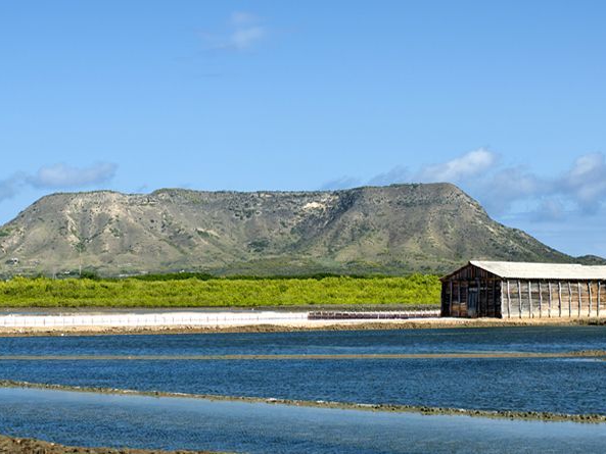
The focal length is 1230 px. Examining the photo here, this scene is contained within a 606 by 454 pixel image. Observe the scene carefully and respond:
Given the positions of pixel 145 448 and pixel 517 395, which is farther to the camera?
pixel 517 395

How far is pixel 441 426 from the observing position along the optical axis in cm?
2909

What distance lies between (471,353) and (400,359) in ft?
17.3

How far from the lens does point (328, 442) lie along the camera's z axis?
26714mm

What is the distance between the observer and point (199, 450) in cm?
2534

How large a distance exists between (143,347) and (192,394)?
78.8 feet

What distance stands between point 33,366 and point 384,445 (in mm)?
25481

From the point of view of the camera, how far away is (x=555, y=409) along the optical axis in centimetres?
3267

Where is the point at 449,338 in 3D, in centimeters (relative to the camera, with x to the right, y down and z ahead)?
(806, 614, 6788)

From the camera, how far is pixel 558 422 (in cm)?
2985

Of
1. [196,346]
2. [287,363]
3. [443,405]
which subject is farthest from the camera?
[196,346]

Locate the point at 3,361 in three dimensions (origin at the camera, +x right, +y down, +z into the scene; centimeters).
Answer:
(-1261, 568, 5131)

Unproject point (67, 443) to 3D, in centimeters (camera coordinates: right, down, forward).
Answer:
(-509, 469, 2643)

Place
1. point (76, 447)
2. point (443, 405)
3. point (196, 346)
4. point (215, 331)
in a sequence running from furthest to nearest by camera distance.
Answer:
point (215, 331) > point (196, 346) > point (443, 405) > point (76, 447)

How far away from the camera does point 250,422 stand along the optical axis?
30.1 m

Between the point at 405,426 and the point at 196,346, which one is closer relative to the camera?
the point at 405,426

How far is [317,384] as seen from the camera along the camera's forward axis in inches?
1591

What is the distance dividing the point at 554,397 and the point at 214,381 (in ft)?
39.4

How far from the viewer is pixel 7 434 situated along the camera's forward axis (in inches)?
1094

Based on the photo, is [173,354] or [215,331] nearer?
[173,354]

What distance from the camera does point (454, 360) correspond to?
50.9 meters

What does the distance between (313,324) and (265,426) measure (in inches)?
1994

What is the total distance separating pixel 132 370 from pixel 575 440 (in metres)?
23.3
